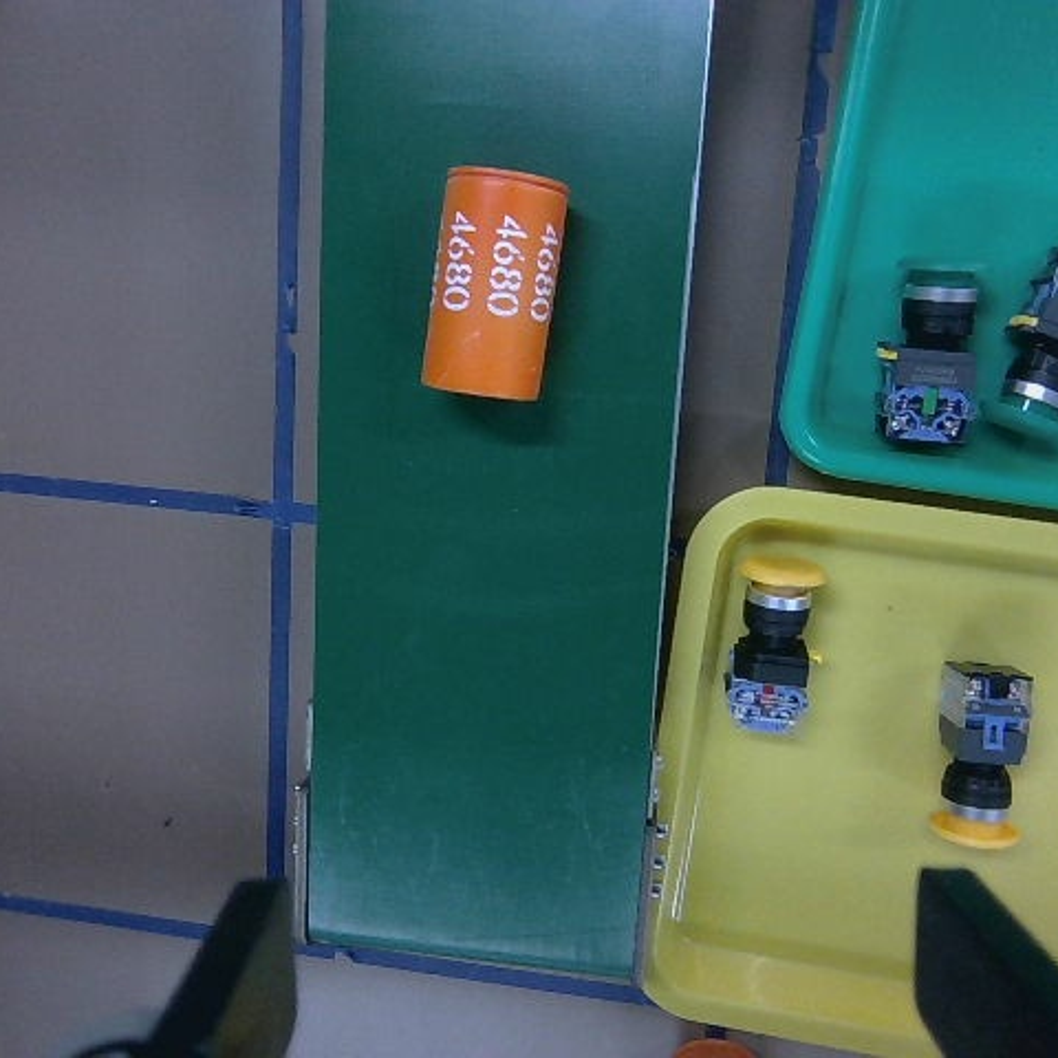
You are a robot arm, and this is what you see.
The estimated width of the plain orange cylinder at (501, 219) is 4.5 centimetres.
